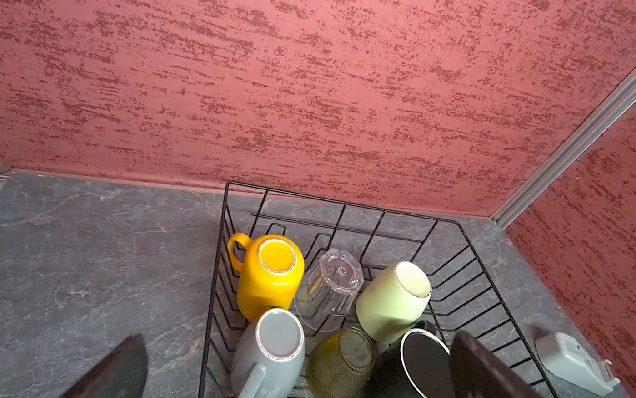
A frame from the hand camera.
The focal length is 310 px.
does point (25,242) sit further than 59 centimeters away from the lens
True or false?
false

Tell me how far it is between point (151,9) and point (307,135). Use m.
0.315 meters

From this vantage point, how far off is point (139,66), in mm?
431 millimeters

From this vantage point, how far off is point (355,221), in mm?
698 millimeters

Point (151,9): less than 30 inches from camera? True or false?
true

